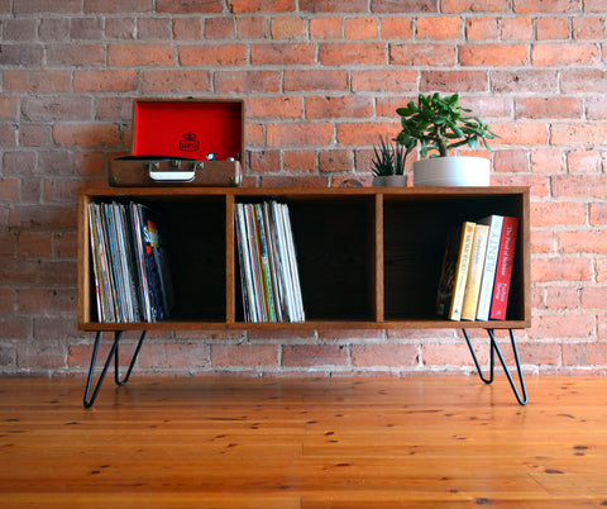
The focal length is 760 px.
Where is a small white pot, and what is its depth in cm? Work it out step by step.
Pixel: (452, 172)
Opposite edges: (414, 172), (488, 171)
Span in the image = √((488 − 414)² + (172 − 171)²) = 74 px
True span ≈ 19.0 cm
Depth = focal length × true span / span in the image = 760 × 19.0 / 74 = 195.1 cm
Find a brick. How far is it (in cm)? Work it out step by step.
Pixel: (173, 356)
Opposite edges: (125, 356), (208, 355)
Span in the image = √((208 − 125)² + (356 − 355)²) = 83 px
True span ≈ 24.5 cm
Depth = focal length × true span / span in the image = 760 × 24.5 / 83 = 224.3 cm
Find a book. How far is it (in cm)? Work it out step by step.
Pixel: (490, 265)
Opposite edges: (483, 320), (495, 214)
Span in the image = √((495 − 483)² + (320 − 214)²) = 107 px
True span ≈ 27.2 cm
Depth = focal length × true span / span in the image = 760 × 27.2 / 107 = 193.2 cm
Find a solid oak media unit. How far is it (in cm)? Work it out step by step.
Pixel: (333, 260)
Opposite edges: (79, 263), (526, 256)
Span in the image = √((526 − 79)² + (263 − 256)²) = 447 px
True span ≈ 129.8 cm
Depth = focal length × true span / span in the image = 760 × 129.8 / 447 = 220.7 cm
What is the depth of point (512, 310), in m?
1.97
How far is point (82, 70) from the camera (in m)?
2.25
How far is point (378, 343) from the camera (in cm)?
224.6
